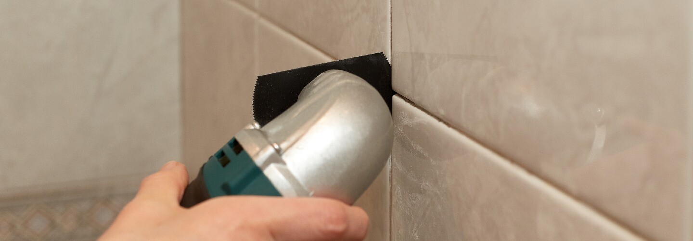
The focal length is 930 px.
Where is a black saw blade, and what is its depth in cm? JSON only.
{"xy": [296, 80], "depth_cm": 58.8}
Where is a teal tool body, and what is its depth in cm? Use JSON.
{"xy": [308, 136], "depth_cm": 48.3}
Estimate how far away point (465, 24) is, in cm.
48.8
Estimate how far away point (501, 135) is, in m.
0.47
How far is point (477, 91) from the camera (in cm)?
48.2
